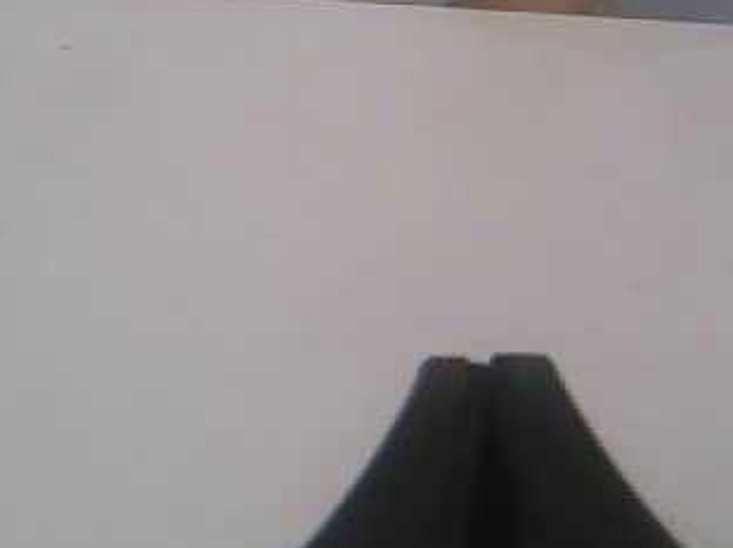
<question>does pixel (57, 454) sit closer to the lens than pixel (488, 135) does
Return a boolean.</question>
<answer>True</answer>
<question>does pixel (140, 83) sit closer to the lens than pixel (722, 338) does
Return a boolean.</question>
<answer>False</answer>
<question>distance pixel (722, 338) and pixel (715, 400)
Use inches.</question>
<answer>1.3 in.</answer>
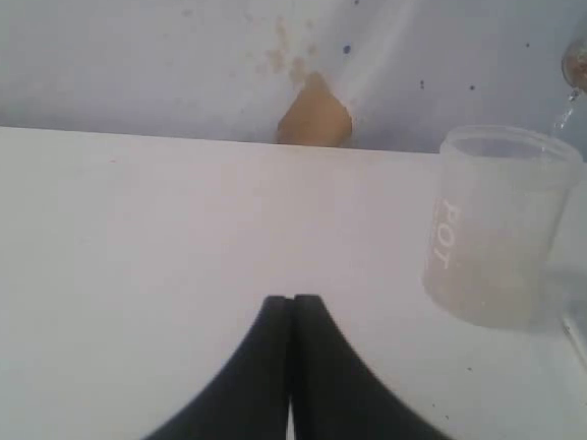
<question>does the frosted cup at (494, 237) sit closer to the lens than pixel (405, 289) does
Return a boolean.</question>
<answer>True</answer>
<question>does pixel (275, 223) sit closer to the lens than pixel (447, 373) does
Return a boolean.</question>
<answer>False</answer>
<question>distance the frosted cup at (494, 237) and pixel (184, 195)
Use inches.</question>
<answer>12.4 in.</answer>
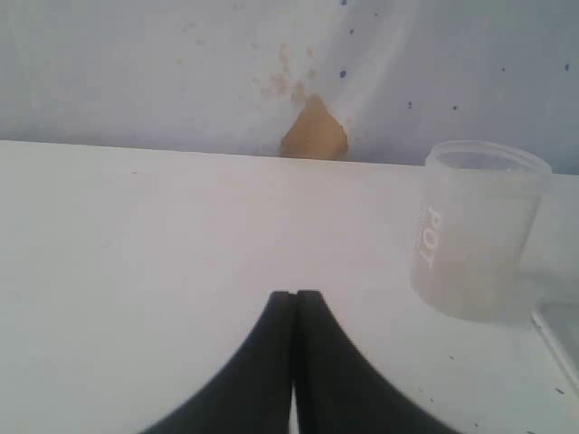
<question>does the frosted cup at (475, 236) sit closer to the lens than pixel (397, 412) does
Return a boolean.</question>
<answer>False</answer>
<question>does pixel (374, 196) sit closer to the lens than pixel (317, 399) does
Return a boolean.</question>
<answer>False</answer>
<question>distance pixel (397, 412) and the frosted cup at (475, 236)
Use inches.</question>
<answer>12.8 in.</answer>
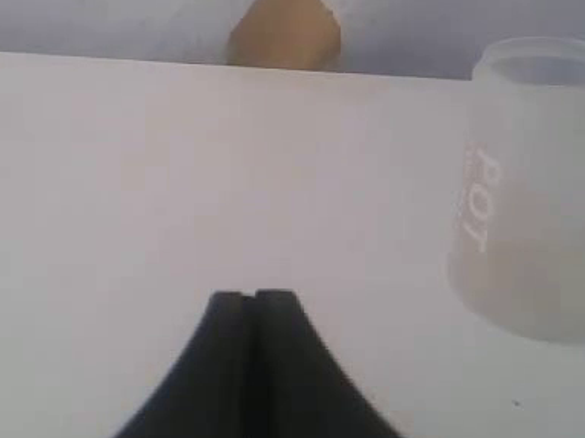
<question>does pixel (93, 403) sit closer to the lens than pixel (12, 32) does
Return a boolean.</question>
<answer>True</answer>
<question>does pixel (132, 341) sit closer to the lens than pixel (8, 106) does
Return a boolean.</question>
<answer>True</answer>
<question>distance pixel (8, 106) and pixel (12, 32)
Use inches.</question>
<answer>6.1 in.</answer>
